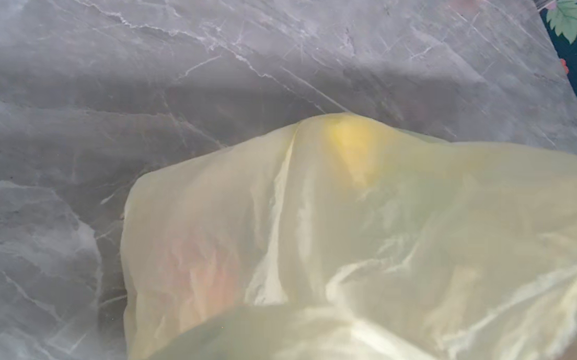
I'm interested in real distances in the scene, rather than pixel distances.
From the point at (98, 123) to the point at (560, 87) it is 68.0 cm.
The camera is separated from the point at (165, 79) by 27.7 cm.
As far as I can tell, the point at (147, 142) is 25.5 cm from the camera.
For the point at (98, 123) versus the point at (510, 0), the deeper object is the point at (510, 0).
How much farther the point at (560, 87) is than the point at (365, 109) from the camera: 23.3 cm.
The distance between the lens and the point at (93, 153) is 23.3 cm.
